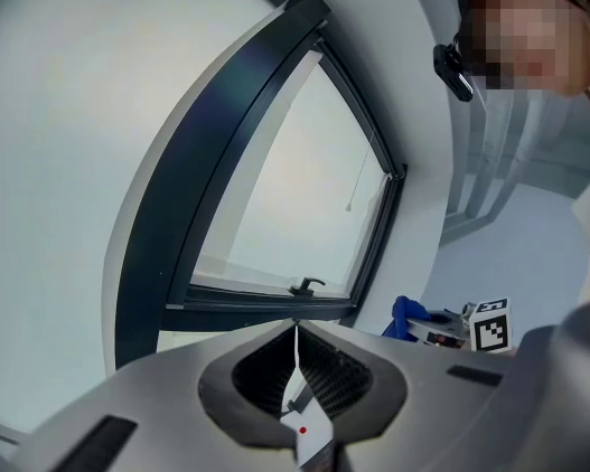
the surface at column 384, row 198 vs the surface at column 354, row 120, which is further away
the surface at column 384, row 198
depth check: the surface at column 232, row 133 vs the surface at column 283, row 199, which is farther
the surface at column 283, row 199
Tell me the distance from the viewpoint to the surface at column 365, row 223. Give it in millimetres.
approx. 853 millimeters
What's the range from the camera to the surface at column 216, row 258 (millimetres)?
approx. 378 millimeters
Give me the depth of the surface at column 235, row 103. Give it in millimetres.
approx. 220 millimeters
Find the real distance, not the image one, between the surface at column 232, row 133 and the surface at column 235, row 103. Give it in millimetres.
approx. 51 millimeters
